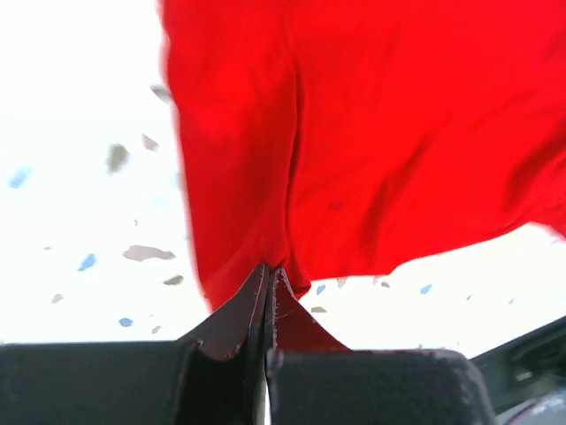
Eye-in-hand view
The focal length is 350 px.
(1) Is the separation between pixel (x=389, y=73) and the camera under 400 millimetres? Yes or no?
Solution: yes
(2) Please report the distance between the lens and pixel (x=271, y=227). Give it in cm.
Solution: 22.9 centimetres
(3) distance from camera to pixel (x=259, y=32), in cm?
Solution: 18.4 centimetres
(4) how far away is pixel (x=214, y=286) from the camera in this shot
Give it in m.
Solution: 0.232 metres
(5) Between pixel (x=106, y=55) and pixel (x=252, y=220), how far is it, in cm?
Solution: 12.0 centimetres
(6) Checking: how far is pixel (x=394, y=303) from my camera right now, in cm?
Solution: 30.7 centimetres
